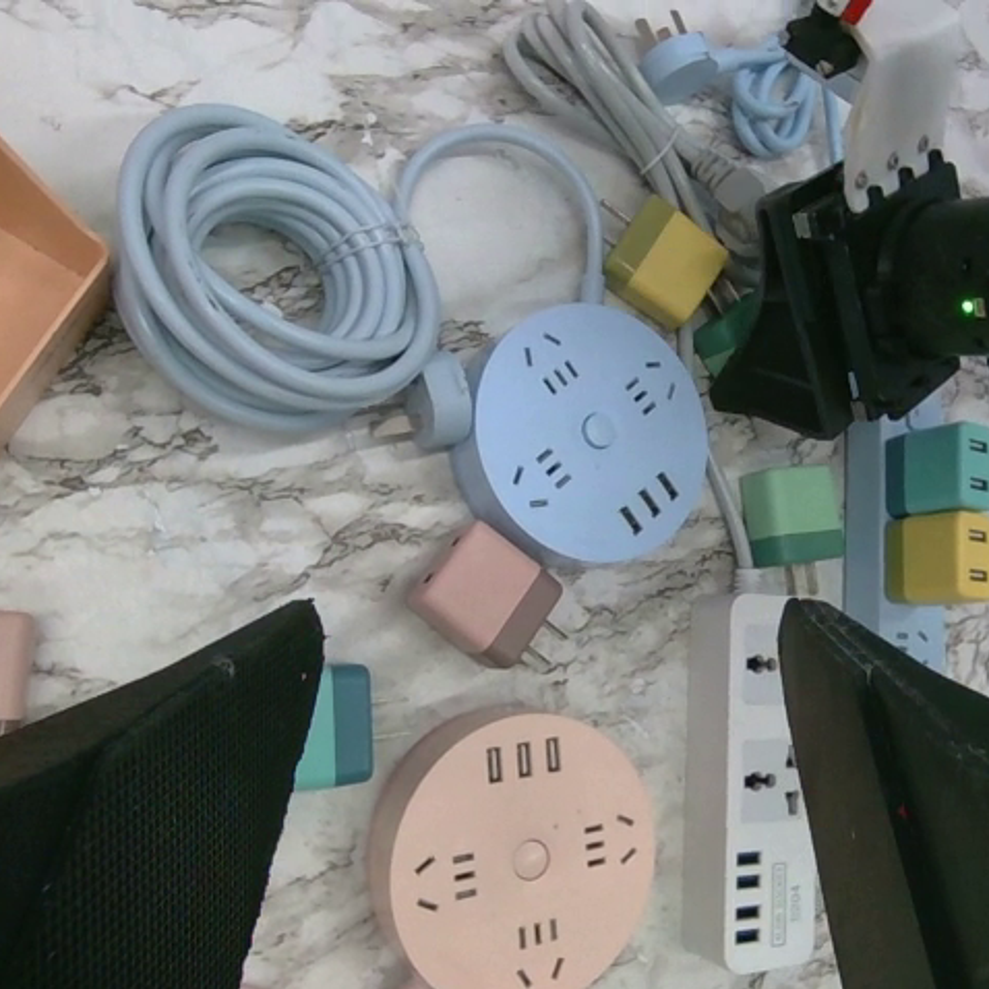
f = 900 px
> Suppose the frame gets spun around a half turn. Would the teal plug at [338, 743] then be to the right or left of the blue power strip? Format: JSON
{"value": "right"}
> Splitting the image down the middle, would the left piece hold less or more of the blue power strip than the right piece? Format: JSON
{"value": "less"}
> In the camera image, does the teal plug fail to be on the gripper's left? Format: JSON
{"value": "no"}
